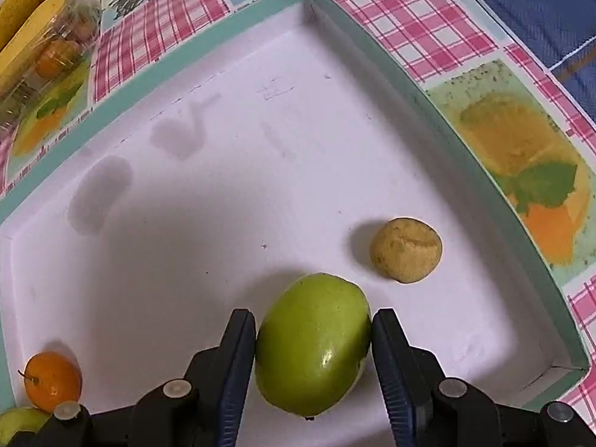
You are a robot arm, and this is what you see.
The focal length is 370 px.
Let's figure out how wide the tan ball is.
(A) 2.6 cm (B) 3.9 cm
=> (A)
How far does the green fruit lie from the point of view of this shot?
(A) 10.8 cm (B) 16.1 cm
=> (A)
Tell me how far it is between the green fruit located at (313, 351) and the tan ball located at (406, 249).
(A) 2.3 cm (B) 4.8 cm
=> (B)
